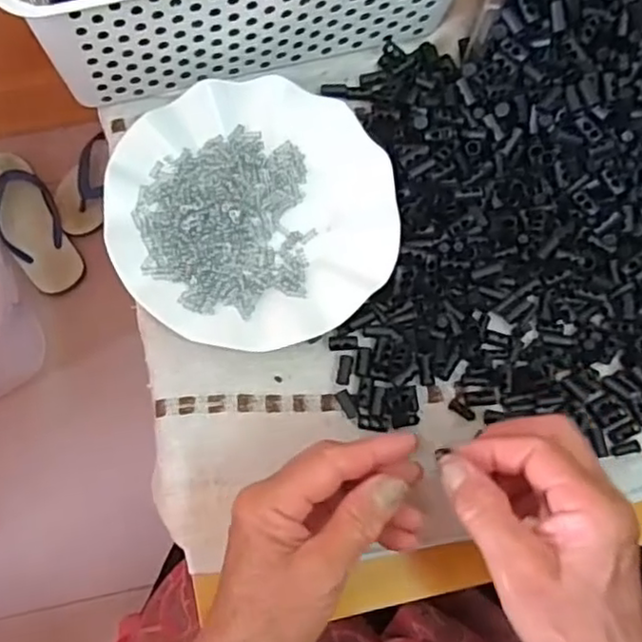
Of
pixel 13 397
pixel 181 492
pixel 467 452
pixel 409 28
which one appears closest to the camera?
pixel 467 452

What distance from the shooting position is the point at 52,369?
915mm

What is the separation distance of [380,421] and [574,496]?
12.8 cm

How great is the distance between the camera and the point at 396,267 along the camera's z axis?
1.360ft

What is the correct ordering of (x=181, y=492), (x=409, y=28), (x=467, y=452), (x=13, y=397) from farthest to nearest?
(x=13, y=397)
(x=409, y=28)
(x=181, y=492)
(x=467, y=452)

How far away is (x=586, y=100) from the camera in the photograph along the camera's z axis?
16.40 inches

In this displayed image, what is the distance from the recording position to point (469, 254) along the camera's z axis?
16.71 inches

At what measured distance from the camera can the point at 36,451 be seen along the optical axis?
89.5 cm

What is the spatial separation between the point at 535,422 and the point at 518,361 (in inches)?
2.67

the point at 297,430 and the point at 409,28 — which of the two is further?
the point at 409,28

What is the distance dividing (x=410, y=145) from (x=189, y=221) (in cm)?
15.2

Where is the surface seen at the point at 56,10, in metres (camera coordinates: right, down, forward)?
(-0.146, -0.170, 0.342)

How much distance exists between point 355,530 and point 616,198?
274 mm

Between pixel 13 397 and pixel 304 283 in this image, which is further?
pixel 13 397

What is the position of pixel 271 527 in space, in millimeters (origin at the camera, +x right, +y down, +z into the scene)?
(-25, 99, 310)

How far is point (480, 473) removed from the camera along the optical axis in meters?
0.328

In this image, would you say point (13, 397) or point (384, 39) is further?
point (13, 397)

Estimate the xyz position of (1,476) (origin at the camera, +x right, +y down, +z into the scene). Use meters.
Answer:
(-0.448, 0.216, 0.859)

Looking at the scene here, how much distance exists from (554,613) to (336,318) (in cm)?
19.5

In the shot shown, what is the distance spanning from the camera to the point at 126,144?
0.415m

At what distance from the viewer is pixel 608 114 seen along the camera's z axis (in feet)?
1.370

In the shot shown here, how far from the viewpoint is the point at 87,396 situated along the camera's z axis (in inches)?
37.15

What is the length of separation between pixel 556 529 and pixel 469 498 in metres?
0.040
